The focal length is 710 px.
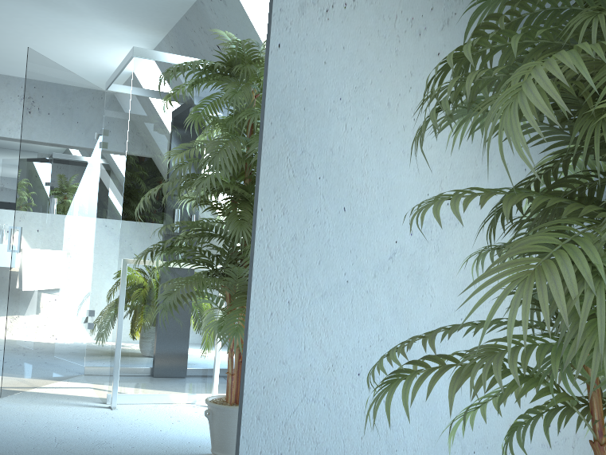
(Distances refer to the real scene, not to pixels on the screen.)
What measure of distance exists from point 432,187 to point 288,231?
0.53m

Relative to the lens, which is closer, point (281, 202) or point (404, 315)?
point (281, 202)

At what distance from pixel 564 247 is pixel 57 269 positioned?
134cm

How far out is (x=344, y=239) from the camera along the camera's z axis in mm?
2203

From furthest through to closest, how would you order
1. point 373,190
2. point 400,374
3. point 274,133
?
point 373,190, point 274,133, point 400,374

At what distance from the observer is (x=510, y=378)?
247 centimetres

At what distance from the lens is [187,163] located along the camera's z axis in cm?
202

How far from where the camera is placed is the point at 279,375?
2102 millimetres

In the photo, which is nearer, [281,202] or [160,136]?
[160,136]

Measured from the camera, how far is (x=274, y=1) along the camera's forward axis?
2.12m

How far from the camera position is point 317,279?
2.16m

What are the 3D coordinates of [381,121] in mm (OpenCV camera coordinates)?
(249, -335, 2267)

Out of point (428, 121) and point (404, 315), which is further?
point (404, 315)

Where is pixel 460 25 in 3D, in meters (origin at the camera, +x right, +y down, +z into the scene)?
(0.52, -0.67, 2.40)

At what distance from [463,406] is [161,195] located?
1.24 metres

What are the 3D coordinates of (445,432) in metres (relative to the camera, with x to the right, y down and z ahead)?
(0.48, 0.68, 2.35)

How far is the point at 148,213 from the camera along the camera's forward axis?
197cm

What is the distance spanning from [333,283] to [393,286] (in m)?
0.22

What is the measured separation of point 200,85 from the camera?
2.04m

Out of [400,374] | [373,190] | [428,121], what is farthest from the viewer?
[373,190]

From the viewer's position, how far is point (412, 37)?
2.32 meters

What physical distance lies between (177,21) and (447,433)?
156cm

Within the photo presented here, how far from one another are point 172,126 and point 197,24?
305 mm
